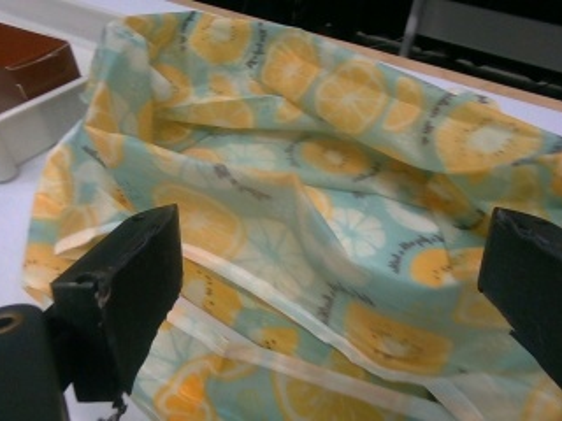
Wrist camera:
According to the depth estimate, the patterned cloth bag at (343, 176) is 260 millimeters from the camera.
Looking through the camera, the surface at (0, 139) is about 234 millimeters away.
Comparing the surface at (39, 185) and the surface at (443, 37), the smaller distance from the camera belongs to the surface at (39, 185).
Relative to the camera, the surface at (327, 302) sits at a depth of 165 millimeters.
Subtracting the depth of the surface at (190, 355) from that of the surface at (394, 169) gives 94 millimeters.
